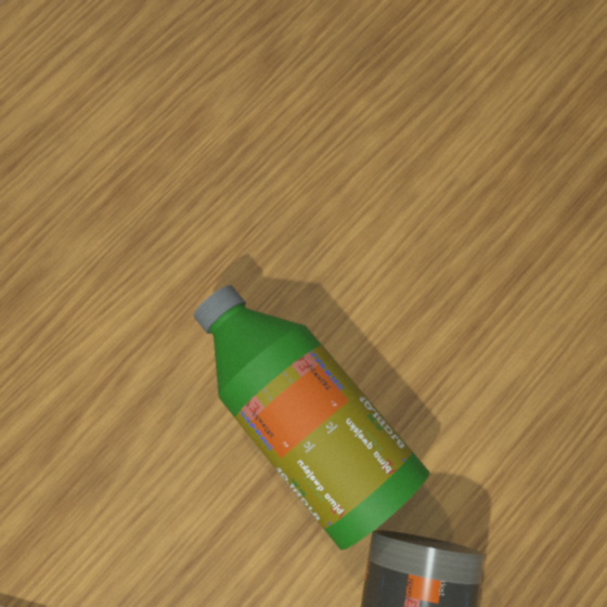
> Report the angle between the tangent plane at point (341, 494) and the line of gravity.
66°
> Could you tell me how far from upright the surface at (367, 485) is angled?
90°
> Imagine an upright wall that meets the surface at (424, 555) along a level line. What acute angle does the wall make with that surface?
79°
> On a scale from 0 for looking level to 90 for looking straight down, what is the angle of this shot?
77°
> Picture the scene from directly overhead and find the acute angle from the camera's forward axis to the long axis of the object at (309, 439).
39°
